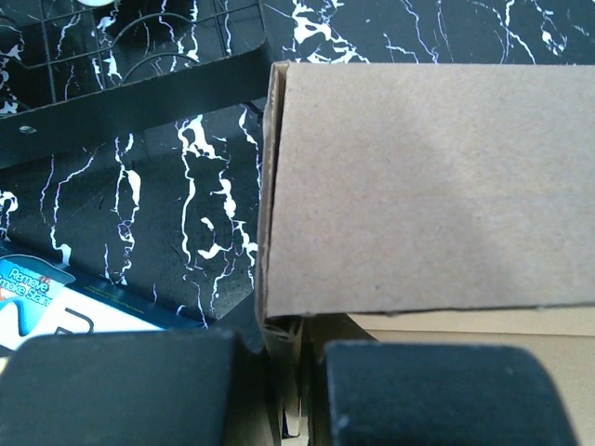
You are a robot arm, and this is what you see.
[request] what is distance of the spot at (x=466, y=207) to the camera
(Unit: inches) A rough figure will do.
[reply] roughly 3 in
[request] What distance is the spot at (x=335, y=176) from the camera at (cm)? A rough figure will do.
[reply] roughly 7 cm
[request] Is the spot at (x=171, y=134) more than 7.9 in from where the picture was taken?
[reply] yes
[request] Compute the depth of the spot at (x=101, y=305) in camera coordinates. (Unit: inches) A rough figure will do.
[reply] roughly 9 in
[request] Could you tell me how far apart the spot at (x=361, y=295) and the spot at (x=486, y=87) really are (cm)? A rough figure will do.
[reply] roughly 6 cm
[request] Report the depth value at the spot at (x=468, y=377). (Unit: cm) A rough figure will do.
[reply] roughly 3 cm
